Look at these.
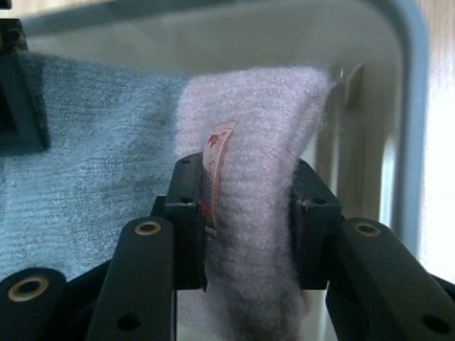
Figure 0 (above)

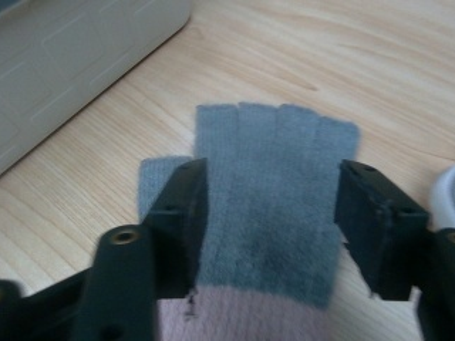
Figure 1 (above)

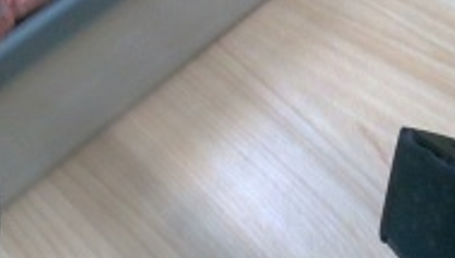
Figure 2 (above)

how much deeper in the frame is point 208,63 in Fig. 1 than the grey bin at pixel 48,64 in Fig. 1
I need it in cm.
Approximately 5.3cm.
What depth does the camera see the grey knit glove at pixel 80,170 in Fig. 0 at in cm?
About 10.4cm from the camera.
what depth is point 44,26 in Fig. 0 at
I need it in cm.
I'd say 15.9cm.
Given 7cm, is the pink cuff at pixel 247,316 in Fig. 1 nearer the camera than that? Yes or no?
no
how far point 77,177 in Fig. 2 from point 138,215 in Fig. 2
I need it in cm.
I get 3.6cm.
